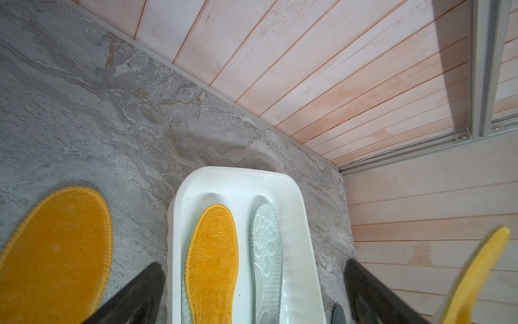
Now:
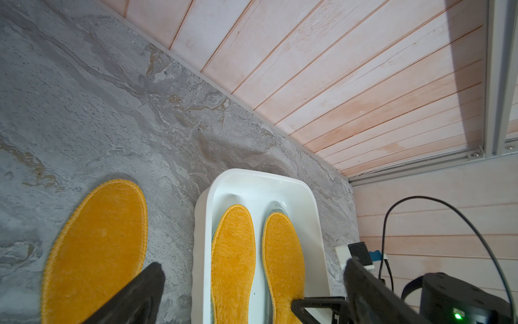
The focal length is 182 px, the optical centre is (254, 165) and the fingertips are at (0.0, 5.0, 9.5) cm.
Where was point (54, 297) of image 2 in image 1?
out of view
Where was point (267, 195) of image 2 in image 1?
[251, 192]
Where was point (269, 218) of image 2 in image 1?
[255, 215]
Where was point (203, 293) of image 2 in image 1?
[172, 304]
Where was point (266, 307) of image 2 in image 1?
[254, 308]
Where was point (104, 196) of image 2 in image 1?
[54, 207]
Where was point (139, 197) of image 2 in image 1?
[99, 204]
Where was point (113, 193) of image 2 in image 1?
[66, 202]
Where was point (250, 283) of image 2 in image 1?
[233, 286]
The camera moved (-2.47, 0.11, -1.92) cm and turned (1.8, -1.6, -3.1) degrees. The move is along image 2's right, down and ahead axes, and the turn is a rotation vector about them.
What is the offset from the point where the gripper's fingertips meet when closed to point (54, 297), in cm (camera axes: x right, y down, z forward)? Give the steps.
Same point in image 1: out of view, so can't triangulate
Depth by eye: about 16.0 cm
Right of the camera: about -17.7 cm
Down from the camera: about 11.0 cm
Offset = (right, down, depth) - fingertips = (-17.7, 11.0, 16.0) - (0.0, 5.0, 9.5) = (-17.7, 6.0, 6.5) cm
If I closed now, would that point be between the fingertips? no
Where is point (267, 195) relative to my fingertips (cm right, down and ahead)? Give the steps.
Same point in image 1: (251, 192)
Lens distortion: small
Without the rotation = (251, 192) rotated by (-1.8, 1.6, 3.1) degrees = (254, 198)
Disparity in x = 254 - 267 = -13 px
Pixels from centre = 254 - 254 = 0 px
Depth = (focal length * move right - pixels from centre * move ahead) / disparity = (182 * (-2.47) - 0 * (-1.92)) / (-13) = (-449.54 - 0) / (-13) = -449.54 / (-13) = 34.6 cm
Right of the camera: about 2.5 cm
Down from the camera: about 5.4 cm
Offset = (right, down, depth) - fingertips = (2.5, 5.4, 34.6) - (0.0, 5.0, 9.5) = (2.5, 0.4, 25.1) cm
If I closed now, would that point be between the fingertips? no
